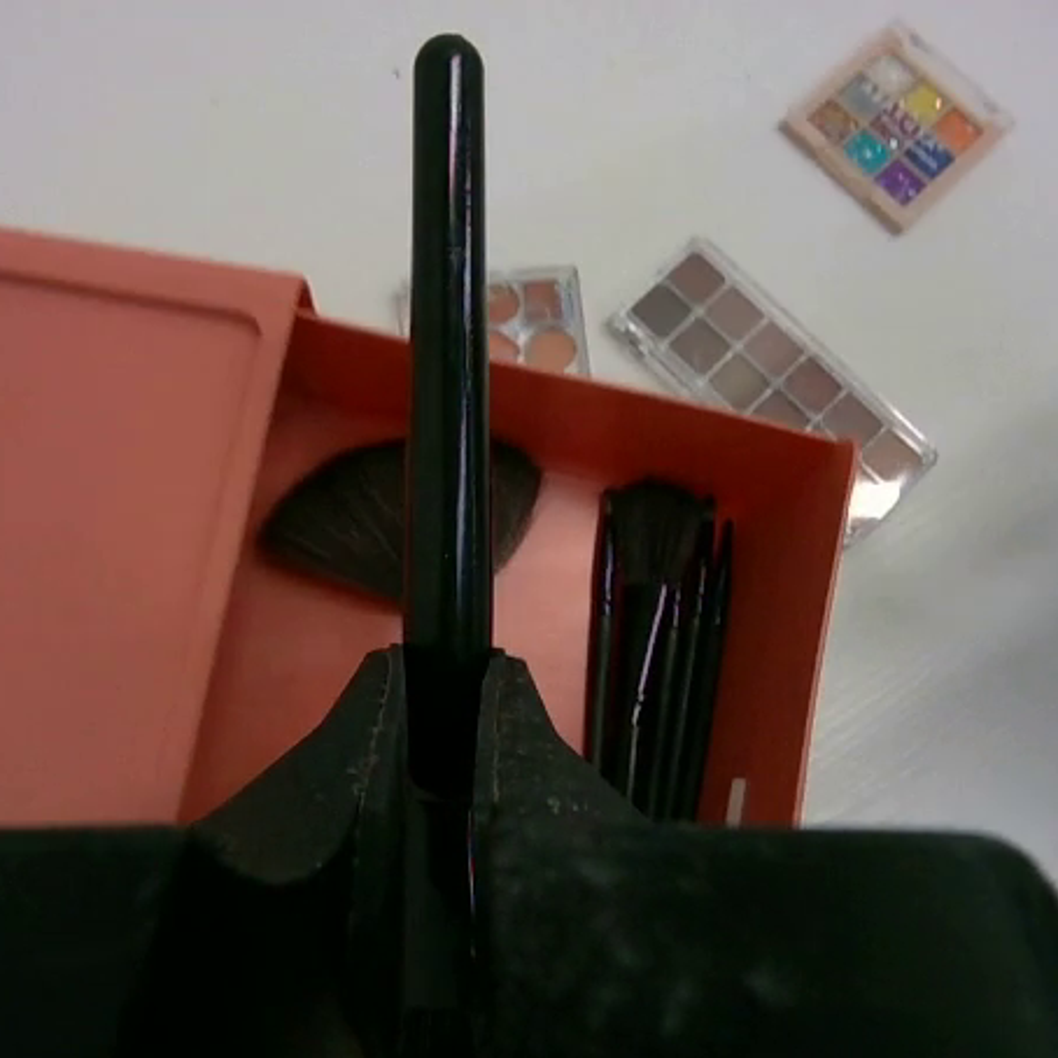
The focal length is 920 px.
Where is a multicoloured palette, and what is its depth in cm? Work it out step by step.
Pixel: (896, 127)
Endpoints: (839, 68), (957, 181)
Span in pixels = sqrt((957 - 839)^2 + (181 - 68)^2) = 163 px
True span: about 7.1 cm
Distance from the camera = focal length * true span / span in pixels = 920 * 7.1 / 163 = 40.1 cm
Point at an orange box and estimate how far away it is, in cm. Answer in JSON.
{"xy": [26, 443], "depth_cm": 19.5}
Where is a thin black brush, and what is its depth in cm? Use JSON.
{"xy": [714, 611], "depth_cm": 26.4}
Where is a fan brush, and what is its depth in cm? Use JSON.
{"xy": [336, 530], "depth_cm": 24.9}
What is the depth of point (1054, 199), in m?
0.387
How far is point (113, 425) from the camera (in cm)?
19.6
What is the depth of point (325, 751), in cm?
10.1
